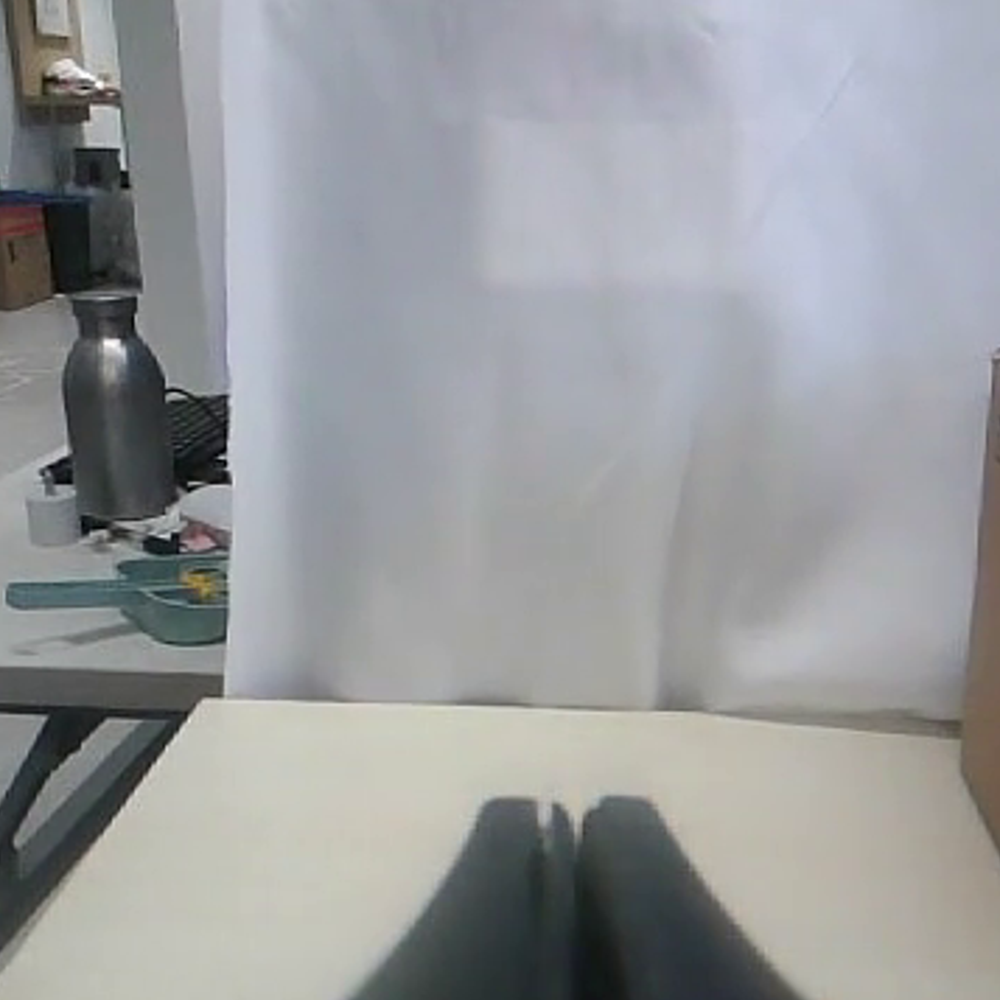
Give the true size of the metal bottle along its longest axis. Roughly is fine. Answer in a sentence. The maximum extent of the metal bottle is roughly 6 inches.
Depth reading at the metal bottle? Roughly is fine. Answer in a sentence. The estimated depth of the metal bottle from the camera is 35 inches.
